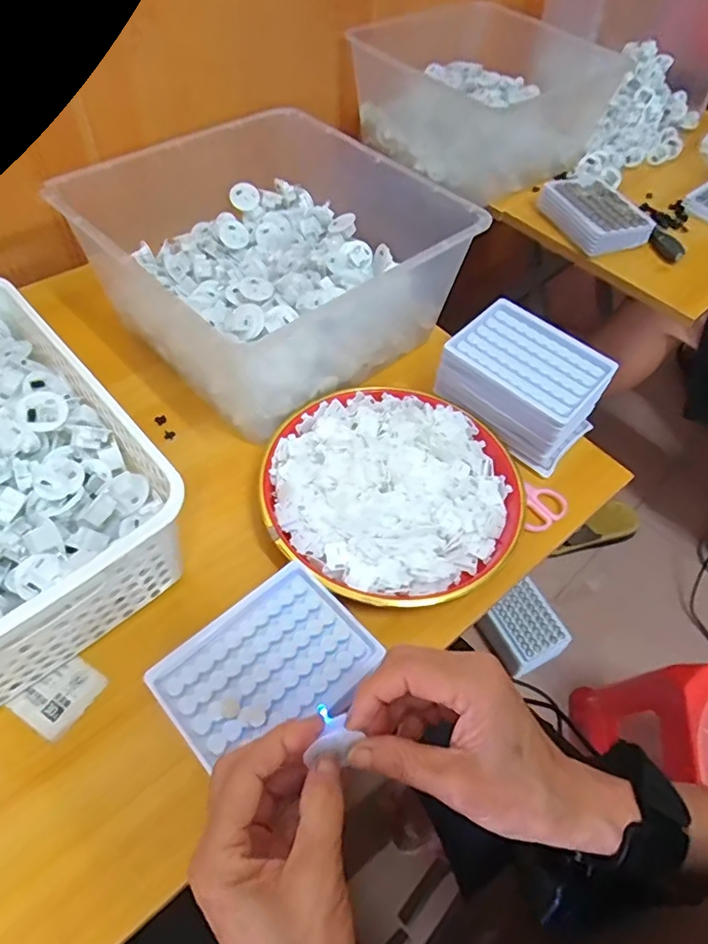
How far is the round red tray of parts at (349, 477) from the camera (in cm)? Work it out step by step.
Edge pixels: (260, 498), (524, 498)
Real size ≈ 22.5 cm
Apparent size = 524 - 260 = 264 px
Focal length ≈ 560 px
Distance = focal length · real size / apparent size = 560 · 22.5 / 264 = 47.7 cm
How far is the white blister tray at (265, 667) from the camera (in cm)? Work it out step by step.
Edge pixels: (187, 744), (355, 616)
Real size ≈ 14.3 cm
Apparent size = √((355 - 187)² + (744 - 616)²) = 211 px
Distance = focal length · real size / apparent size = 560 · 14.3 / 211 = 38.0 cm
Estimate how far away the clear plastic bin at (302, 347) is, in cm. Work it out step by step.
Edge pixels: (194, 390), (483, 209)
Real size ≈ 34.0 cm
Apparent size = √((483 - 194)² + (390 - 209)²) = 341 px
Distance = focal length · real size / apparent size = 560 · 34.0 / 341 = 55.8 cm
